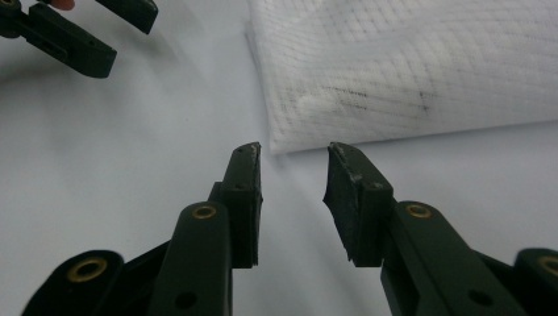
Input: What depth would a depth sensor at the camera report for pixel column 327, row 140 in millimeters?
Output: 154 mm or so.
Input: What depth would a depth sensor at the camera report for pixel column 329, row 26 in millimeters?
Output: 196 mm or so.
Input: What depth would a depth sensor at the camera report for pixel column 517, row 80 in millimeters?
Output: 138 mm or so.
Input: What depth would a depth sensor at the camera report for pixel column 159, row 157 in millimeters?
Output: 188 mm or so.
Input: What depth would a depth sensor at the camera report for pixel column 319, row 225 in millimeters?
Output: 151 mm or so.
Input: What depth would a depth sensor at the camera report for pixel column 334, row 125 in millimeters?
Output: 148 mm or so.
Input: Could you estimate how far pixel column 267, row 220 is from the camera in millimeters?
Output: 158 mm, roughly.
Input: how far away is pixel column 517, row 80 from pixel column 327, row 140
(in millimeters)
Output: Roughly 96 mm.
